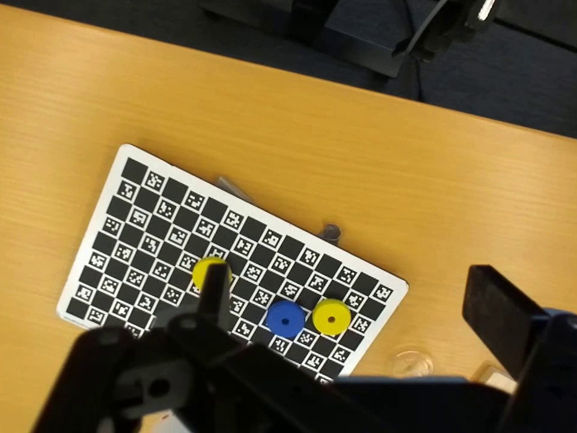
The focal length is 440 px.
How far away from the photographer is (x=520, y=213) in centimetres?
42.9

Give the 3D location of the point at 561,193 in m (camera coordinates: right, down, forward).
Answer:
(0.253, -0.021, 0.425)

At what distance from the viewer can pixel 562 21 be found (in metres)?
0.38

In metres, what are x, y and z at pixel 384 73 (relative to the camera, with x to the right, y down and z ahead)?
(0.268, -0.402, 1.259)

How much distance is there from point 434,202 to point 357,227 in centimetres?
7.5

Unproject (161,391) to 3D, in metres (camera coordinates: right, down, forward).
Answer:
(-0.033, 0.045, 0.112)

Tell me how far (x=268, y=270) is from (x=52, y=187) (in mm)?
223

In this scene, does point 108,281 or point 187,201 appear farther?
point 108,281

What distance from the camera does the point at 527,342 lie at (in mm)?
127

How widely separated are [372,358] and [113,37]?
0.40 metres

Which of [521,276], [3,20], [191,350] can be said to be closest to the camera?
[191,350]

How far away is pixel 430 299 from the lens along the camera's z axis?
0.45m

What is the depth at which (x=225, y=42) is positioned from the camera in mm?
1272

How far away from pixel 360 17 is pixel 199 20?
1.478 ft

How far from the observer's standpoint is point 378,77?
1.30 m

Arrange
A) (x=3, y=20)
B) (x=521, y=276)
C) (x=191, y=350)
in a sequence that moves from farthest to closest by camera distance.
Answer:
(x=521, y=276) > (x=3, y=20) > (x=191, y=350)

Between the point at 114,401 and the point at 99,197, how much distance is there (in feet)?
1.19

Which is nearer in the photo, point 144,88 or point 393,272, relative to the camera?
point 144,88

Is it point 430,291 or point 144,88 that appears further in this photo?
point 430,291

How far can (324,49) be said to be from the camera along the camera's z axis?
1226 mm

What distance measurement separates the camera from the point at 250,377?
8.7cm

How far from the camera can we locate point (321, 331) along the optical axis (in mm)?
427

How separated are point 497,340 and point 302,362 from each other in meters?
0.33
